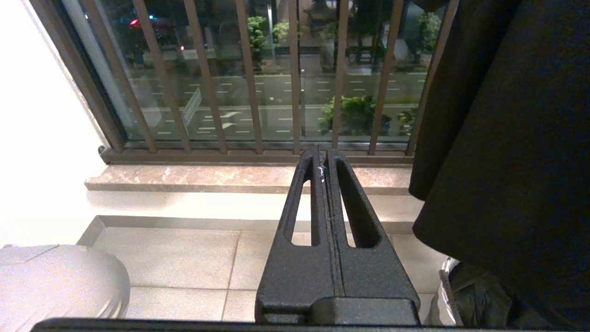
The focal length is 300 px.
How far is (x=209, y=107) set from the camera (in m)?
0.933

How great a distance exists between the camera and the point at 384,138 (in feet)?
3.327

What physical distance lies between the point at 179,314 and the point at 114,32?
0.870 metres

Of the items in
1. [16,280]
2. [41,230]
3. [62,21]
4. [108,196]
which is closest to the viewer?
[16,280]

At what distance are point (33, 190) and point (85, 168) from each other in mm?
152

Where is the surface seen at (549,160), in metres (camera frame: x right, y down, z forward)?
(0.281, -0.009, 0.334)

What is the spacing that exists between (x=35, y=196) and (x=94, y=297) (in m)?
0.786

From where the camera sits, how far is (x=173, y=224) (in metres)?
1.193

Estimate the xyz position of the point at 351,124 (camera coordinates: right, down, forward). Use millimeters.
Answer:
(181, -144, 981)

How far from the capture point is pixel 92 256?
43.6 centimetres

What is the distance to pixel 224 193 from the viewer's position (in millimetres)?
1084

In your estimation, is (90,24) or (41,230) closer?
(90,24)

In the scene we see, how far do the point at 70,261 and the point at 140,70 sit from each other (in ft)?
2.194

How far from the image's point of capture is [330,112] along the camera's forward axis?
949 mm

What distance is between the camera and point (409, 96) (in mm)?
900

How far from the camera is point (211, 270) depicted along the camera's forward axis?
1.076m

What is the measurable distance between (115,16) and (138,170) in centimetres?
49.0

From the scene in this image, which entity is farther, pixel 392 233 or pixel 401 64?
pixel 392 233

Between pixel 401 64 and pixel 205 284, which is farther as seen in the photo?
pixel 205 284

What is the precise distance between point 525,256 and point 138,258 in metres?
1.166

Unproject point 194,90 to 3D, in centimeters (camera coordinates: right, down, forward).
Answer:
(-31.0, -24.2, 92.4)

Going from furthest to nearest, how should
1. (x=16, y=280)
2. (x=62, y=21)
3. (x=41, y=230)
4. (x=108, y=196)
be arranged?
(x=108, y=196)
(x=41, y=230)
(x=62, y=21)
(x=16, y=280)

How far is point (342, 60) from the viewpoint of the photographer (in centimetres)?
82.2
